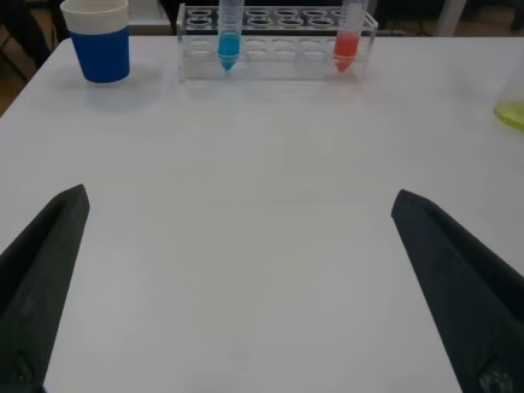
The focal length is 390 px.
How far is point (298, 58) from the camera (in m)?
0.494
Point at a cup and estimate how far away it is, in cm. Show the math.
Position in the image: (96, 17)
Edge pixels: (72, 42), (127, 40)
Apparent size = √((127 − 72)² + (42 − 40)²) = 55 px
Real size ≈ 6.3 cm
Distance = focal length × real size / apparent size = 390 × 6.3 / 55 = 44.7 cm
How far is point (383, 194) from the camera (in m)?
0.339
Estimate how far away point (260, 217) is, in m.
0.319
